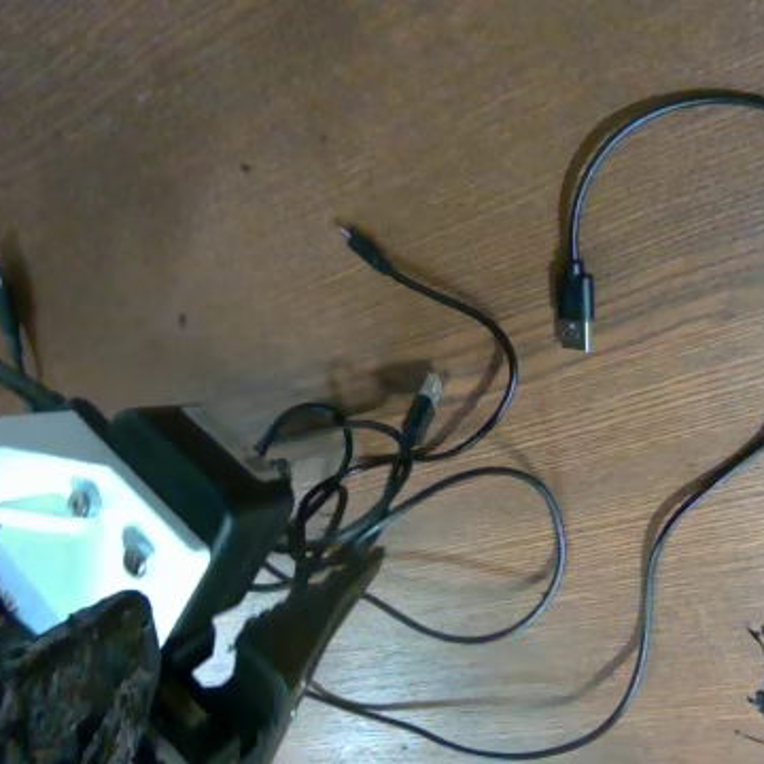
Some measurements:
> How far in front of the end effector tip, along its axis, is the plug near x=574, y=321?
17.8 centimetres.
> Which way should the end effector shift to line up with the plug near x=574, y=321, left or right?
Right.
